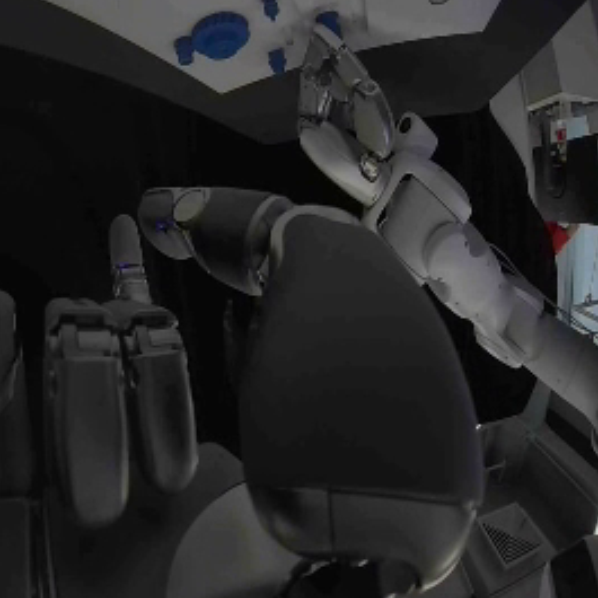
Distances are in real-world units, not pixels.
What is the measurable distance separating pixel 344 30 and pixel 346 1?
51mm

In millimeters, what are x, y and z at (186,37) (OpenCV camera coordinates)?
(-102, -219, 251)

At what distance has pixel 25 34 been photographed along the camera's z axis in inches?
5.82

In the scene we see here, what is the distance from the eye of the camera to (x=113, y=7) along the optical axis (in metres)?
0.17

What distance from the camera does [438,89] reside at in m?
0.52

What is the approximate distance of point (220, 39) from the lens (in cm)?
25.1

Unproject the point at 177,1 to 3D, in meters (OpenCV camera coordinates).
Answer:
(-0.090, -0.209, 0.196)

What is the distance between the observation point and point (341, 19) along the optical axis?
0.894ft

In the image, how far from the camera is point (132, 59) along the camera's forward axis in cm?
25.9

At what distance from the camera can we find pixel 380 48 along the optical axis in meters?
0.36

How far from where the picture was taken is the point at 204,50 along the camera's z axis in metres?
0.26

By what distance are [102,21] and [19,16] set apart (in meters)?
0.08

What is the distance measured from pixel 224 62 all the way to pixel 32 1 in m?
0.24

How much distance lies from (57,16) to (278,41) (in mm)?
243

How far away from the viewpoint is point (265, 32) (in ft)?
0.93

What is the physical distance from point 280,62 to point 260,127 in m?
0.35

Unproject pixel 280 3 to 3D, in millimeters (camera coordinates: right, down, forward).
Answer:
(-1, -225, 240)
